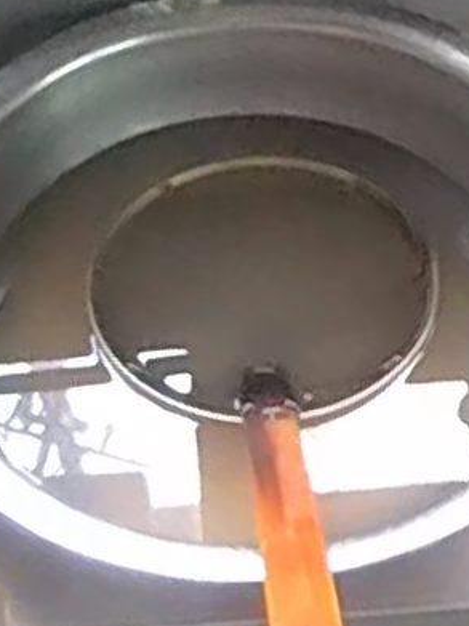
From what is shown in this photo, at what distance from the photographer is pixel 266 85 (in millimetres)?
1062

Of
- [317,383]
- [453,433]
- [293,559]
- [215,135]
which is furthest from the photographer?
[453,433]

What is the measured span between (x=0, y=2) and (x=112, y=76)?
11.2cm

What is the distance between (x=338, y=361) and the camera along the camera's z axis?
977mm

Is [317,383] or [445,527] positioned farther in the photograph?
[317,383]

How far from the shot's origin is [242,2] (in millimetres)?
1032

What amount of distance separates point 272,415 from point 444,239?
26.5 centimetres

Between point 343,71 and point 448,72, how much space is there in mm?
105

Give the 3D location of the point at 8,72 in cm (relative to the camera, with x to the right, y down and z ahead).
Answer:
(-19.0, -20.2, 97.9)

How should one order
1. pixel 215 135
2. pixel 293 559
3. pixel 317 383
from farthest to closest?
pixel 215 135 → pixel 317 383 → pixel 293 559

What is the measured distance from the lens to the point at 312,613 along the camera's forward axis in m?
0.621

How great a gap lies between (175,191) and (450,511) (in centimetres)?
43.9

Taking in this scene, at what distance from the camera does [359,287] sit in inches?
40.00

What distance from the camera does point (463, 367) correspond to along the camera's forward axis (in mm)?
1420

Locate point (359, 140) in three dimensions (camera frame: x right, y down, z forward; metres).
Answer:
(0.116, -0.160, 1.076)

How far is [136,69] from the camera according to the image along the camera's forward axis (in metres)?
1.025

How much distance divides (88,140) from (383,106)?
0.264 metres

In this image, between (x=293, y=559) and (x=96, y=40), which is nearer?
(x=293, y=559)

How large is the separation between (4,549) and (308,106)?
1.565ft

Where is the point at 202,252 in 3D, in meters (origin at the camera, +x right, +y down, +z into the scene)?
(-0.028, -0.054, 1.031)

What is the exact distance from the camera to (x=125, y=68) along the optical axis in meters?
1.022

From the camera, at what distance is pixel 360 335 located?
0.991 meters

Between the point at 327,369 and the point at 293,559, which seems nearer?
the point at 293,559
